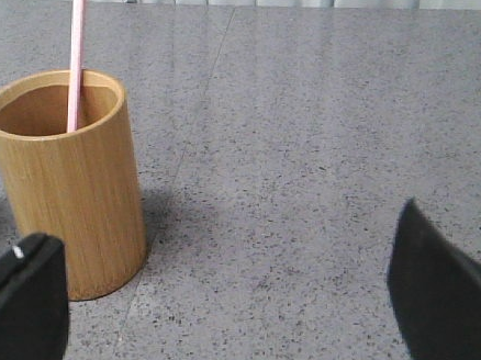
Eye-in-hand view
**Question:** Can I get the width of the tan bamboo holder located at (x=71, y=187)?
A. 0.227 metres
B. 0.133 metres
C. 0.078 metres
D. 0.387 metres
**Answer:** C.

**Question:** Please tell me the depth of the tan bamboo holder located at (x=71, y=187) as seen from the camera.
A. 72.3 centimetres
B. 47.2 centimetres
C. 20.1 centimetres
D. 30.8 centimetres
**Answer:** D.

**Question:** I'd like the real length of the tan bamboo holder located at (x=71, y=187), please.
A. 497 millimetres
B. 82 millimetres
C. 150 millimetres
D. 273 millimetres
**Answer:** C.

